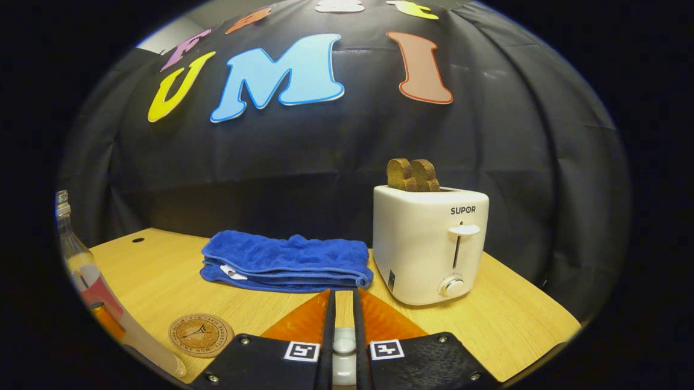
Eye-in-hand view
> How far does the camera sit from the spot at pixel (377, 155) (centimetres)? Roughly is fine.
42 cm
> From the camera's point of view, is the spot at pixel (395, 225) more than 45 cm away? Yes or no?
no
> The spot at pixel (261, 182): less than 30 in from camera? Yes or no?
yes
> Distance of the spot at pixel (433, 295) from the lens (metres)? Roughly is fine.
0.19 m
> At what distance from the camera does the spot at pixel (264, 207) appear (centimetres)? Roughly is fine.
42 cm
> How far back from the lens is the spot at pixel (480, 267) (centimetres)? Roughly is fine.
28 cm
